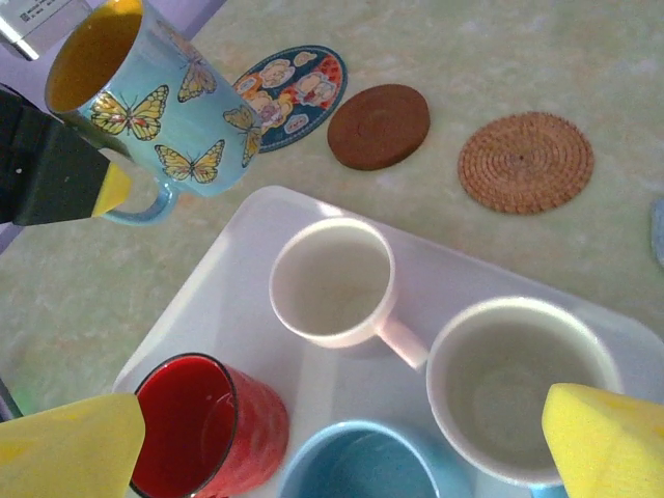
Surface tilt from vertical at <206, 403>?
about 2 degrees
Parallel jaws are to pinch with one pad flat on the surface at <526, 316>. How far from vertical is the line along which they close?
about 80 degrees
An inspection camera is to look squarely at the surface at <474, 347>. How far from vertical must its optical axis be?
about 86 degrees
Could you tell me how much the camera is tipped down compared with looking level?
about 55 degrees
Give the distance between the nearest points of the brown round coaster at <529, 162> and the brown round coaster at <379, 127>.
about 1.6 in
